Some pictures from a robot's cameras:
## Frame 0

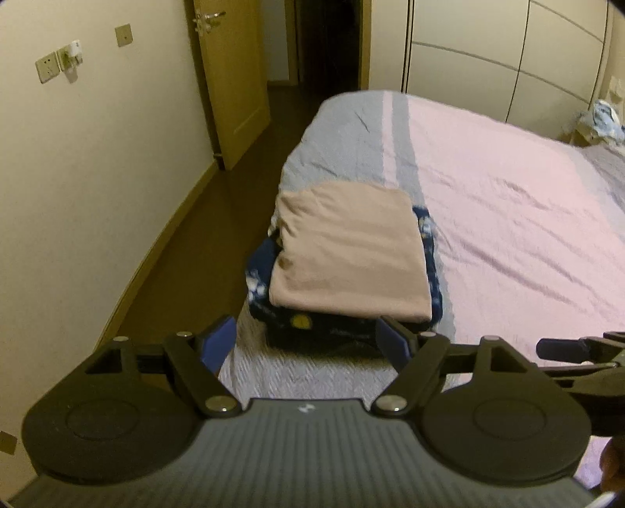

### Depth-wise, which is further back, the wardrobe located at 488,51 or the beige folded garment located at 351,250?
The wardrobe.

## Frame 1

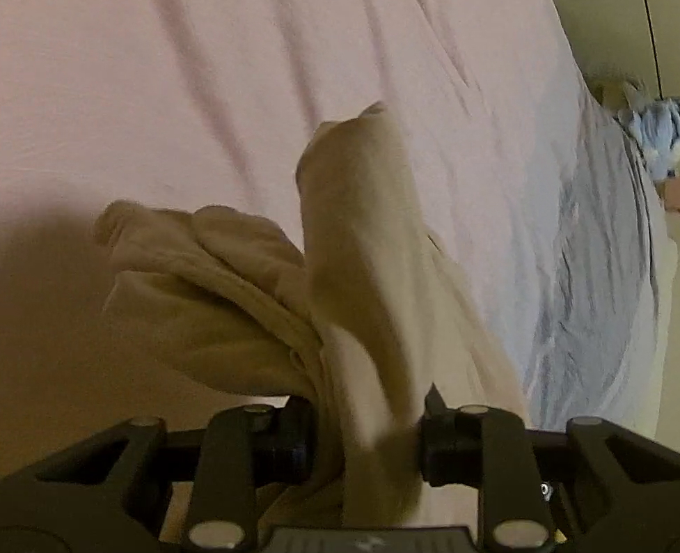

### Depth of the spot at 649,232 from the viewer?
Roughly 1203 millimetres.

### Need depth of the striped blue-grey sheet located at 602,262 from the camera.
Roughly 1075 millimetres.

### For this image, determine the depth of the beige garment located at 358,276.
Roughly 108 millimetres.

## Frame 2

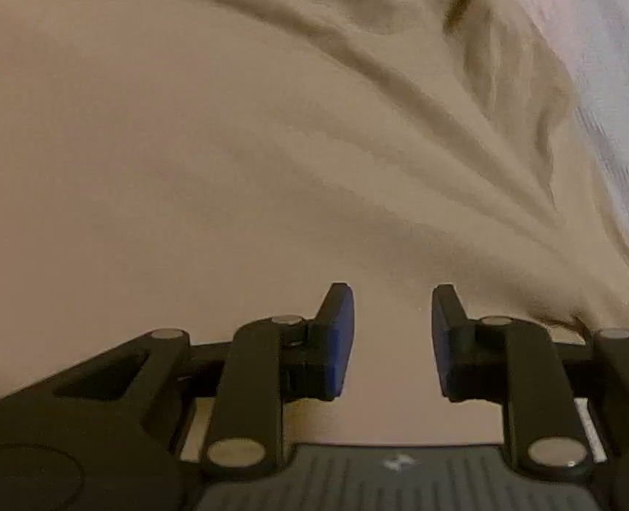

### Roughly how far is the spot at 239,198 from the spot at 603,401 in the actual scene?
Roughly 171 millimetres.

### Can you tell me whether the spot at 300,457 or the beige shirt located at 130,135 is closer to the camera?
The spot at 300,457.

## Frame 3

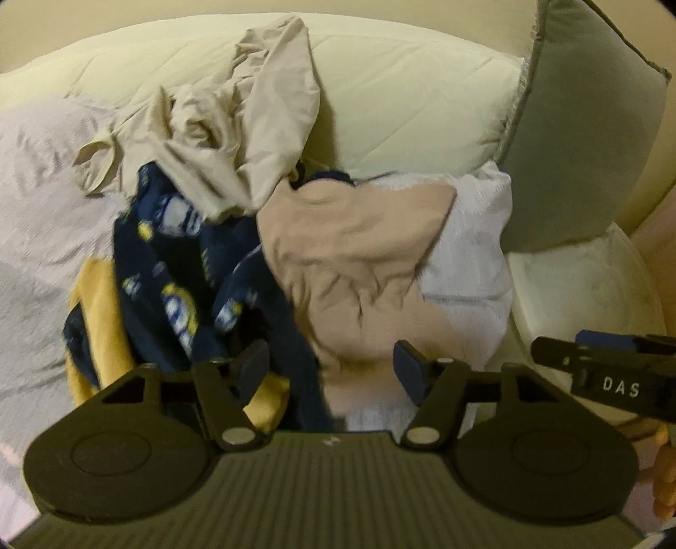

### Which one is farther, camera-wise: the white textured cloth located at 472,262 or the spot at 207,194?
The white textured cloth located at 472,262.

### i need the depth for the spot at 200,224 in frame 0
Roughly 1373 millimetres.

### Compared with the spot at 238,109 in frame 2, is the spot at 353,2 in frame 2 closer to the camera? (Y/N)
N.

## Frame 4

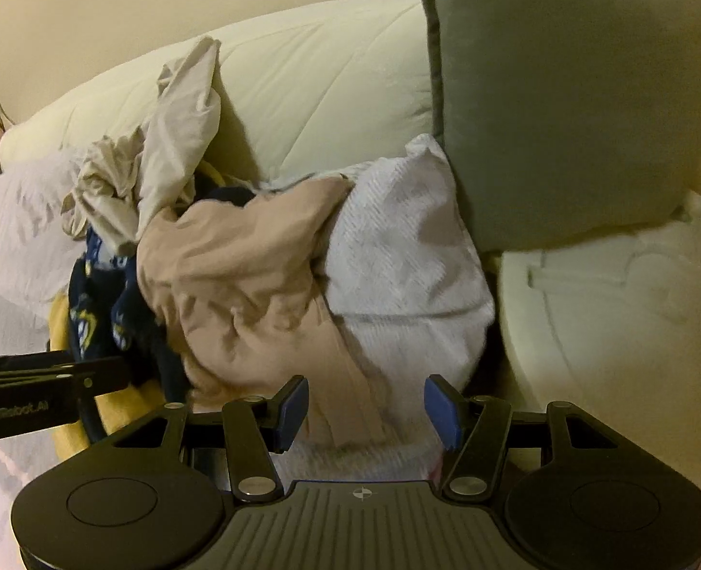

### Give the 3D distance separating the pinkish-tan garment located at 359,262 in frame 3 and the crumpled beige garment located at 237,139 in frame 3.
Roughly 161 millimetres.

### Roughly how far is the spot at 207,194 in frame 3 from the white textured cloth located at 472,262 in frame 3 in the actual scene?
Roughly 290 millimetres.

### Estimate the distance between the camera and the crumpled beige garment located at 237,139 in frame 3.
Roughly 267 millimetres.

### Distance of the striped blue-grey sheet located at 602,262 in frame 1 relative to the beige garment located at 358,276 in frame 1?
Roughly 1135 millimetres.

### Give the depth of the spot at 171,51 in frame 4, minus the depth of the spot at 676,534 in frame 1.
364 millimetres.

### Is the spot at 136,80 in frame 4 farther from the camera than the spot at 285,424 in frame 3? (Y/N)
Y.

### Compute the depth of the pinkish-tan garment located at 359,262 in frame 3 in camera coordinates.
Roughly 272 millimetres.

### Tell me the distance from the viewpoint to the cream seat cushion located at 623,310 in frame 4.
Roughly 339 millimetres.

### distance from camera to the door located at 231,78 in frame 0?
Roughly 1331 millimetres.

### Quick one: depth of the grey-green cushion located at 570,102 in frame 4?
Roughly 252 millimetres.

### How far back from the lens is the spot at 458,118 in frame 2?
Roughly 286 millimetres.

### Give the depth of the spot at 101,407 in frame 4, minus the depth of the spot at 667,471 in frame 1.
193 millimetres.

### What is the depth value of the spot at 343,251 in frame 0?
Roughly 367 millimetres.

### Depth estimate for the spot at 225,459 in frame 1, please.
Roughly 83 millimetres.

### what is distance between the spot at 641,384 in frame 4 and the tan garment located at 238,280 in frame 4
Roughly 438 millimetres.

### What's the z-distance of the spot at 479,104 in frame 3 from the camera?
Roughly 329 millimetres.

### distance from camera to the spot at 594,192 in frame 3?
Roughly 360 millimetres.

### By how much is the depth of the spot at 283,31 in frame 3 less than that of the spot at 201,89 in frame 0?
929 millimetres.

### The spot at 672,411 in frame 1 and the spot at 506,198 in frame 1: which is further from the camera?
The spot at 672,411 in frame 1.

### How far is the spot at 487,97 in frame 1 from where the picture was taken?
Roughly 683 millimetres.

